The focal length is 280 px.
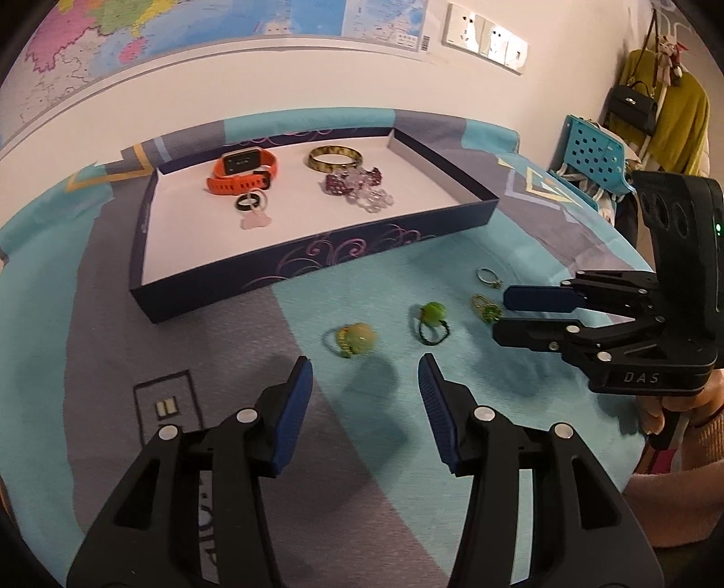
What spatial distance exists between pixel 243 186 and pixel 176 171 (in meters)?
0.093

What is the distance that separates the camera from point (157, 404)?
106 millimetres

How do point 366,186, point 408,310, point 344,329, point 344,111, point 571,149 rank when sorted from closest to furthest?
point 344,329
point 408,310
point 366,186
point 344,111
point 571,149

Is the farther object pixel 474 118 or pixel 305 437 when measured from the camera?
pixel 474 118

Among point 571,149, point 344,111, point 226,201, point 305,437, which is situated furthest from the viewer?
point 571,149

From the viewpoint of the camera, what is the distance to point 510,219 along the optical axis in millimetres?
268

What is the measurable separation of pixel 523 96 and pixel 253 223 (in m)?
0.670

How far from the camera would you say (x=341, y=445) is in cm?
11.3

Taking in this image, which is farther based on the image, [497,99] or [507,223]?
[497,99]

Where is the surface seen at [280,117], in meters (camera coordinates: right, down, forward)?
(-0.109, -0.226, 0.300)

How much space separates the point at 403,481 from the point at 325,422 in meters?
0.047

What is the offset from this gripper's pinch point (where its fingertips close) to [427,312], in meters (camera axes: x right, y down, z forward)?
(0.038, -0.022, 0.031)

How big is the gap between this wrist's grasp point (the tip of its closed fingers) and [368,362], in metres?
0.013

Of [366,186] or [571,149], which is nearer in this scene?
[366,186]

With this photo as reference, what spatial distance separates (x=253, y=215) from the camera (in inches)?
8.15

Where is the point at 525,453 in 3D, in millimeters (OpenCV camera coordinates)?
(46, 47, 60)

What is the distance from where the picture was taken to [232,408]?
115 mm

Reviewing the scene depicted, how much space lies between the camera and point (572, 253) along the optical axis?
24.8 cm

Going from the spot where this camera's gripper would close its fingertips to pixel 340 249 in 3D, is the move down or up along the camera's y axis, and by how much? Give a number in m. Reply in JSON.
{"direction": "up", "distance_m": 0.062}

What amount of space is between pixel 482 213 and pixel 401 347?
0.154 meters

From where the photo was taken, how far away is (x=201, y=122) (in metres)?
0.261

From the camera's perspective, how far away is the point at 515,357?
0.155m

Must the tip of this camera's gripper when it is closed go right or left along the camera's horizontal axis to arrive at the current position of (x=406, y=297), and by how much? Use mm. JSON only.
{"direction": "right", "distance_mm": 28}

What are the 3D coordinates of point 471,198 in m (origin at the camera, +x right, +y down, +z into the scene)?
(0.109, -0.095, 0.257)

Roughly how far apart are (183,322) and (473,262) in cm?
21.2

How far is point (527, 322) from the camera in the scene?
0.451 ft

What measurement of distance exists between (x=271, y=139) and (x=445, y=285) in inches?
9.34
